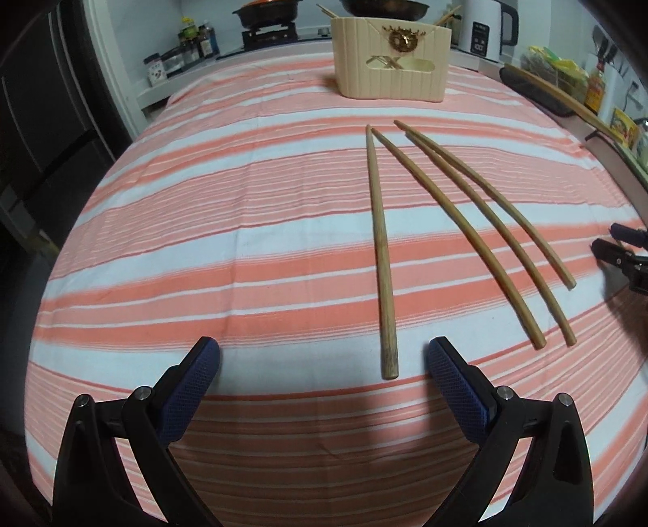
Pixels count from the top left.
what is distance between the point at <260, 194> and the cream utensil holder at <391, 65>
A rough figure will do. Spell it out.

two hundred fifty-nine millimetres

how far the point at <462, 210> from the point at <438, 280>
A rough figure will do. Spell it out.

sixty-six millimetres

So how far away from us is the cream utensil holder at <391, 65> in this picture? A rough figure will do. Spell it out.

two hundred forty millimetres

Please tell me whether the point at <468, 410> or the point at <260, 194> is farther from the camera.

the point at <260, 194>

